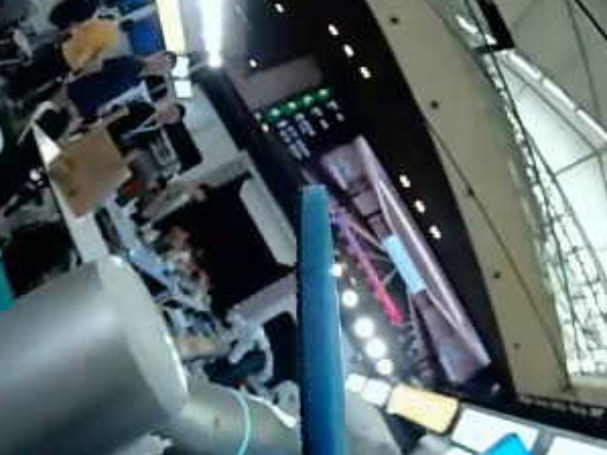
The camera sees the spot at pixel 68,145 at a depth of 6.4 ft.
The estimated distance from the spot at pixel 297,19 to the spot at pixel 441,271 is 16.0 ft.
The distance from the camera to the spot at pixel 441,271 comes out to 22.3 ft.
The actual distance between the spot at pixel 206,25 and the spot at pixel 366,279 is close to 16.4 ft.
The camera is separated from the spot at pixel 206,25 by 21.3 ft.
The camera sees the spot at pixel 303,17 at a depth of 21.9 ft.
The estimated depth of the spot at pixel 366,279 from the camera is 22.2 ft.
